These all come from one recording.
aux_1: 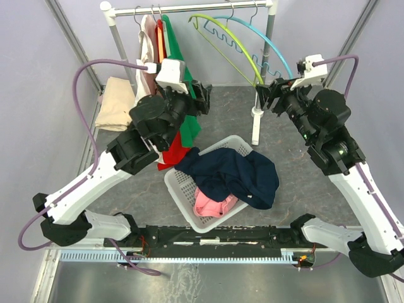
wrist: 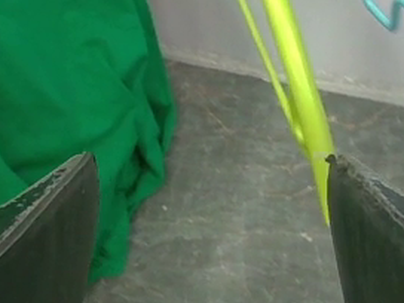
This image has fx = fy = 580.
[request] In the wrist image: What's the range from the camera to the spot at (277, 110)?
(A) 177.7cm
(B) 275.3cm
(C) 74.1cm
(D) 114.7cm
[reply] (C) 74.1cm
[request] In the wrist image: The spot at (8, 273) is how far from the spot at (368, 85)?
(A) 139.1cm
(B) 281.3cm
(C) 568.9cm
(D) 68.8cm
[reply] (D) 68.8cm
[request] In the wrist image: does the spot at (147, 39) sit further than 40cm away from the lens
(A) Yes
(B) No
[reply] (A) Yes
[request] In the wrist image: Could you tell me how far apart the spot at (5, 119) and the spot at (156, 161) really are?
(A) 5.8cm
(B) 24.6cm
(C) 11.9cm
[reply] (B) 24.6cm
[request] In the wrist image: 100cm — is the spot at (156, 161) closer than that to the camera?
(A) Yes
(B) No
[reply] (A) Yes
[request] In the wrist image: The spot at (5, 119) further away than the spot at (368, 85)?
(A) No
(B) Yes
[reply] (A) No
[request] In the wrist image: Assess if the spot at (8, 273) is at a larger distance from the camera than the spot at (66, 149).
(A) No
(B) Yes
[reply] (A) No
